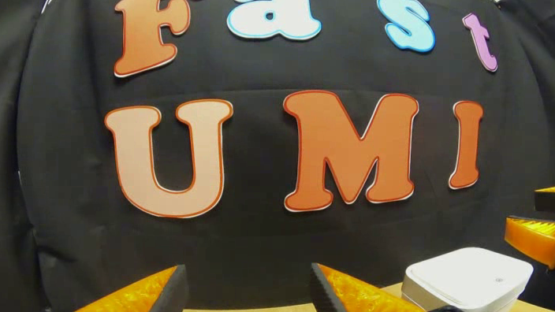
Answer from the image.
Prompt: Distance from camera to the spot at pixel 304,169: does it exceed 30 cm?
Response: Yes.

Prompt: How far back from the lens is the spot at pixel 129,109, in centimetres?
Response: 49 cm or so.

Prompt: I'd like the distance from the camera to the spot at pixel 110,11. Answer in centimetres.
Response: Approximately 49 cm.

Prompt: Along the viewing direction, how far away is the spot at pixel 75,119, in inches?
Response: Around 18 in.

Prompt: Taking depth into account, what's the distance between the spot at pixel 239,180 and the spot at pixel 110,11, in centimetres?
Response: About 66 cm apart.

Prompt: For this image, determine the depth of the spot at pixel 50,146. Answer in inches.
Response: 17 in, roughly.

